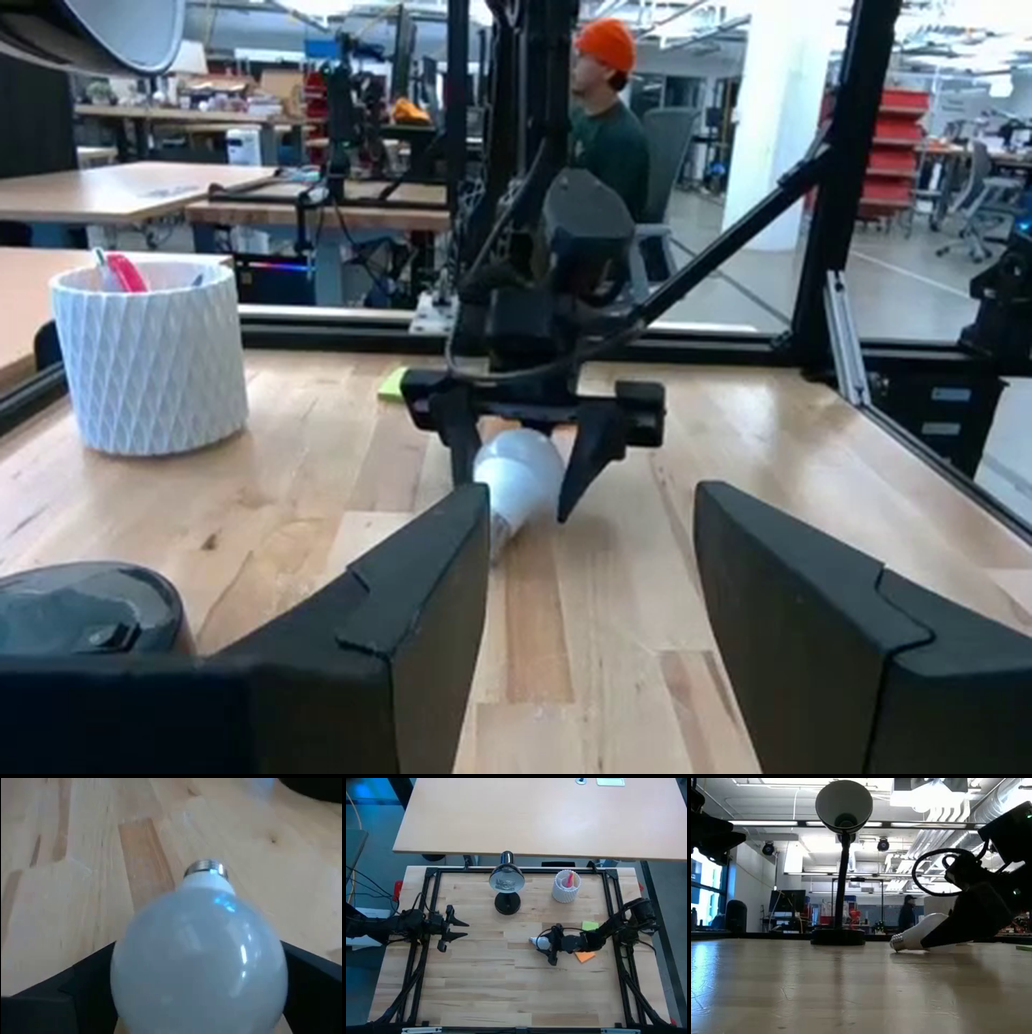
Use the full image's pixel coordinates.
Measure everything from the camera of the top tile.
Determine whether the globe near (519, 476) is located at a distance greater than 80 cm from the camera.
No.
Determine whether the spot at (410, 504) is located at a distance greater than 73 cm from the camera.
No.
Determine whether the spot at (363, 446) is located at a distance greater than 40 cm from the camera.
Yes.
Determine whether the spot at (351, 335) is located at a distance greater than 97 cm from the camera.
No.
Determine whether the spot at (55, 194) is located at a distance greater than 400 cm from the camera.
No.
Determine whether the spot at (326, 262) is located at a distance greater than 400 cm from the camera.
No.
